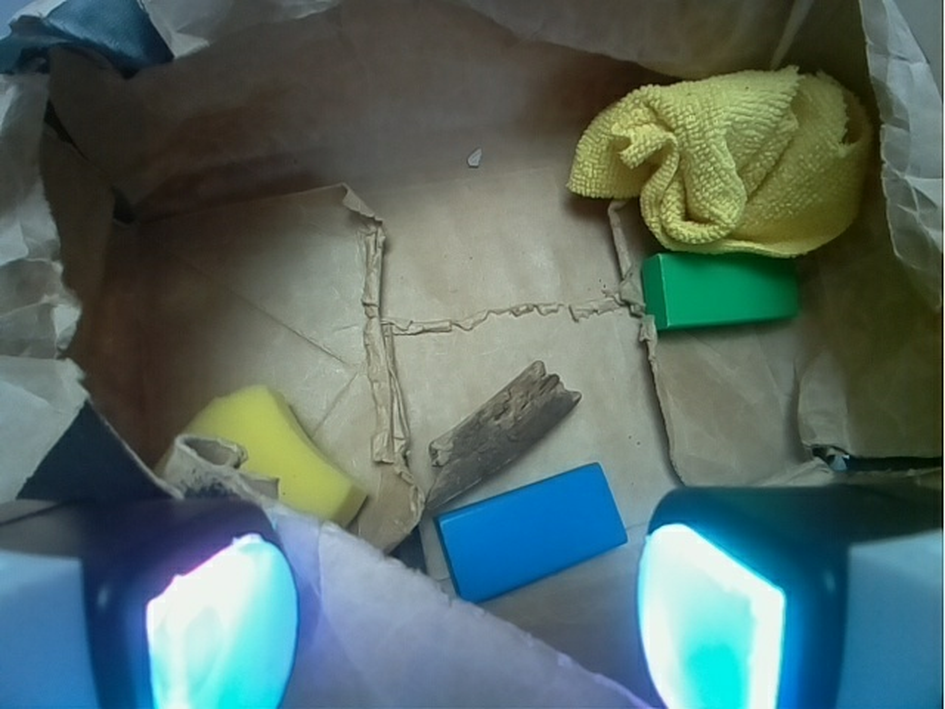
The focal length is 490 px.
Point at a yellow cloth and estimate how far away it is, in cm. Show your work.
Pixel: (746, 161)
Edges: (576, 151), (865, 166)
Apparent span = sqrt((865 - 576)^2 + (166 - 151)^2) = 289 px
True span: about 9.7 cm
Distance = focal length * true span / apparent span = 490 * 9.7 / 289 = 16.4 cm
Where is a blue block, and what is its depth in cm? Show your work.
Pixel: (510, 539)
Edges: (448, 562), (615, 505)
Apparent span = sqrt((615 - 448)^2 + (562 - 505)^2) = 176 px
True span: about 6.2 cm
Distance = focal length * true span / apparent span = 490 * 6.2 / 176 = 17.3 cm
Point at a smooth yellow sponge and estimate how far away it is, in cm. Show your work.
Pixel: (254, 417)
Edges: (215, 399), (360, 506)
Apparent span = sqrt((360 - 215)^2 + (506 - 399)^2) = 180 px
True span: about 5.6 cm
Distance = focal length * true span / apparent span = 490 * 5.6 / 180 = 15.2 cm
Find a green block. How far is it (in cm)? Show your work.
Pixel: (690, 288)
Edges: (645, 293), (796, 279)
Apparent span = sqrt((796 - 645)^2 + (293 - 279)^2) = 152 px
True span: about 6.3 cm
Distance = focal length * true span / apparent span = 490 * 6.3 / 152 = 20.3 cm
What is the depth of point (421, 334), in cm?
19.2
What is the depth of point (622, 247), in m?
0.199
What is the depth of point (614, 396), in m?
0.194
